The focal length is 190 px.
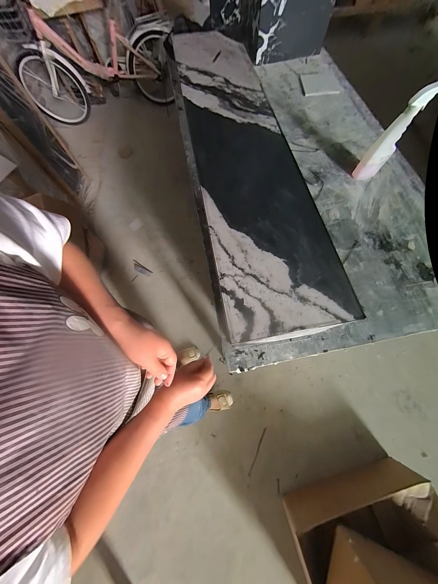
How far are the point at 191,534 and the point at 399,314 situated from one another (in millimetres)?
1338

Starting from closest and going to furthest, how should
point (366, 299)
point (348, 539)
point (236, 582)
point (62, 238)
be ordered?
1. point (62, 238)
2. point (366, 299)
3. point (348, 539)
4. point (236, 582)

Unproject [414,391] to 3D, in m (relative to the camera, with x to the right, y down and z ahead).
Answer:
(1.089, 0.555, 1.075)

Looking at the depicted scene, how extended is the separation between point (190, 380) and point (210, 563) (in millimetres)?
1193

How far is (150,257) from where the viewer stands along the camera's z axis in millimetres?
1428

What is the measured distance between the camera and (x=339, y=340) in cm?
50.7

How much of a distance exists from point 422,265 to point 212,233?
628mm

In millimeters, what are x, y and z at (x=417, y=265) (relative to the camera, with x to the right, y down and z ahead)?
(583, -79, 565)

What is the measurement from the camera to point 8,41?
1237 mm

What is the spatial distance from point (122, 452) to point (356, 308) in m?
0.476

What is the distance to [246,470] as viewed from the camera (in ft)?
3.208

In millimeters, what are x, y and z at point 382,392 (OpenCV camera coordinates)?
(913, 564, 1075)

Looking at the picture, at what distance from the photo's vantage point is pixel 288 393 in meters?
1.071

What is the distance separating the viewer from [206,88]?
0.596 metres

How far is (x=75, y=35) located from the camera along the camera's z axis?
4.862 feet

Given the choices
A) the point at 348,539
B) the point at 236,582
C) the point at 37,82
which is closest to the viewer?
the point at 348,539

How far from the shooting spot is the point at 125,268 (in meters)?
1.370

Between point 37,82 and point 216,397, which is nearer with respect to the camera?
point 216,397

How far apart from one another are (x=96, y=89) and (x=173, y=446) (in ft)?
9.132

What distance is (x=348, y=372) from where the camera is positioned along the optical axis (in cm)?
111.9

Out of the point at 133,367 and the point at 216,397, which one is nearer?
the point at 133,367

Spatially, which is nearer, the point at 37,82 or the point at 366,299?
the point at 366,299

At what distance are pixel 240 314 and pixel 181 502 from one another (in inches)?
47.04
